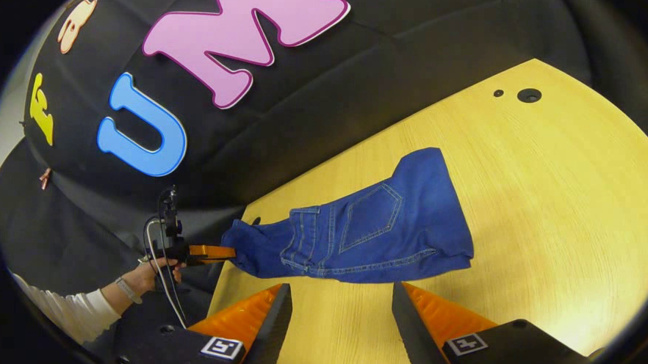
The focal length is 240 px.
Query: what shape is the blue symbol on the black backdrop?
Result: It's shaped like a letter U.
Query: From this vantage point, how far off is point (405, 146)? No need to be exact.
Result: 50 cm
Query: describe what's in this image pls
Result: A wrist or hand-held gripper camera looks down at folded blue jeans on a light wood table, with a person's hand holding another orange-tipped gripper at one end of them and big colorful letters on a black backdrop behind.
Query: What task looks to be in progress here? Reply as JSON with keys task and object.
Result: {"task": "handling or folding clothing with grippers", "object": "blue jeans"}
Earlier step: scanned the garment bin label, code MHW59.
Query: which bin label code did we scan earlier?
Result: MHW59
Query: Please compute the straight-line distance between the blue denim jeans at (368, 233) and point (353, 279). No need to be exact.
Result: 9 cm
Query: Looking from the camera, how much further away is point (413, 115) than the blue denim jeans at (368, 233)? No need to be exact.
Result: 17 cm
